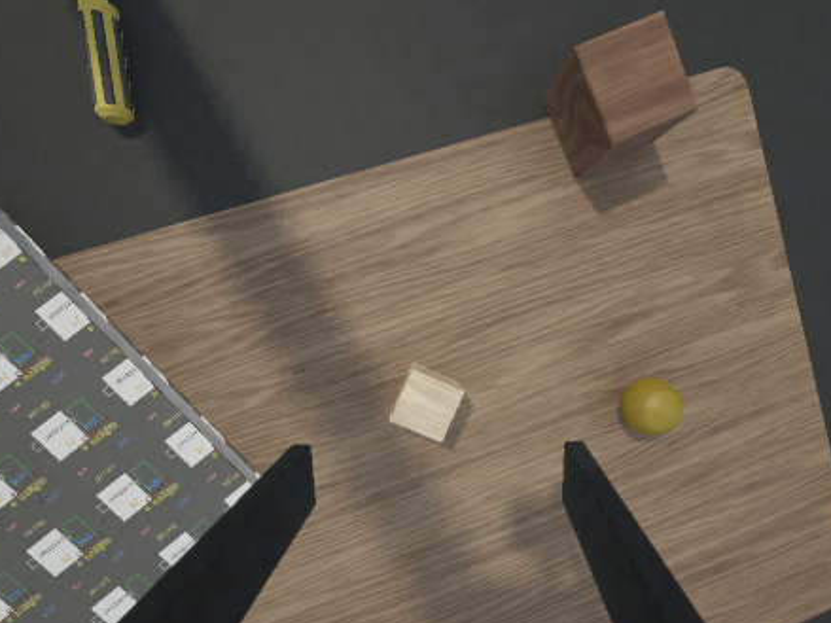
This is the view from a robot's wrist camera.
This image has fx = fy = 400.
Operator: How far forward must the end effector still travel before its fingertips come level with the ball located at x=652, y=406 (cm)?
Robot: 12.2 centimeters.
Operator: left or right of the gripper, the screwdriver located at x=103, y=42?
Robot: Left.
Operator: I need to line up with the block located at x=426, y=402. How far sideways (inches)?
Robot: 0.6 inches to the left.
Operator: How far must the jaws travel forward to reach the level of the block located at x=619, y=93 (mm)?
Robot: 119 millimeters.
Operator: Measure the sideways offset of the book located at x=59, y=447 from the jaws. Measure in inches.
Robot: 9.0 inches to the left.
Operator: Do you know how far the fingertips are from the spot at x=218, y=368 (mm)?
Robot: 196 millimeters.
